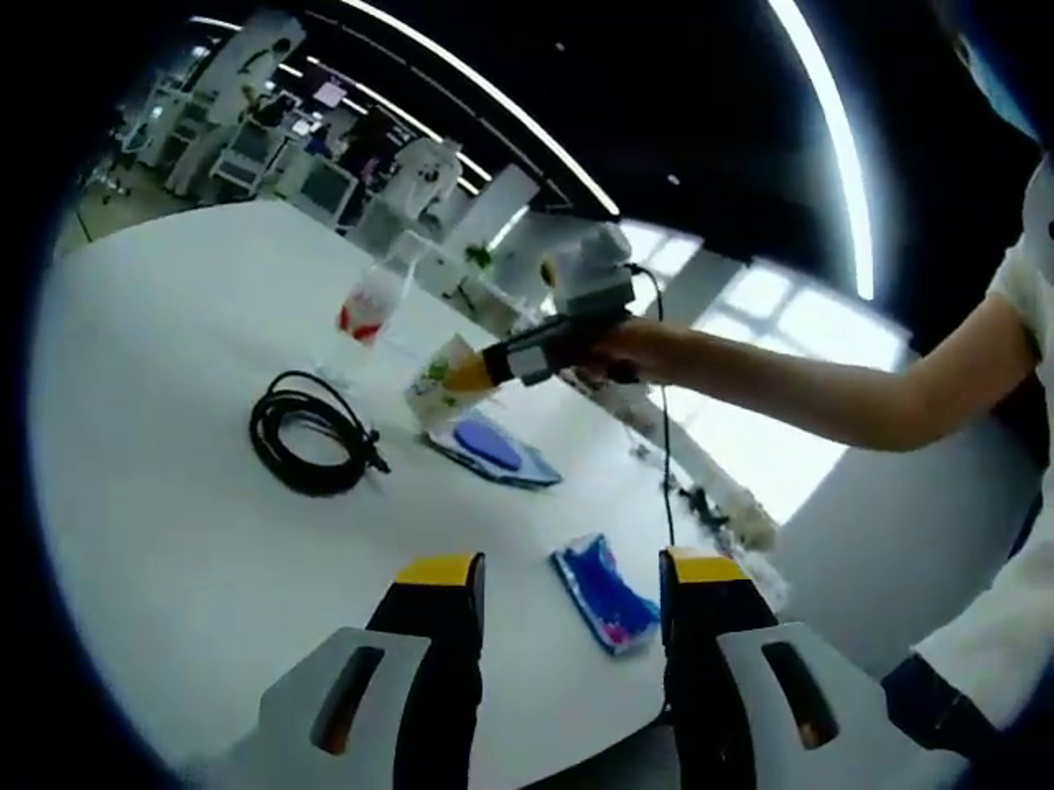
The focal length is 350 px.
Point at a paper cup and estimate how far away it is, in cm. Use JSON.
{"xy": [433, 404], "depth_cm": 30.9}
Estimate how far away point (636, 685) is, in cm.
24.8
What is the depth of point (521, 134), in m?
3.836
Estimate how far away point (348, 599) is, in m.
0.156
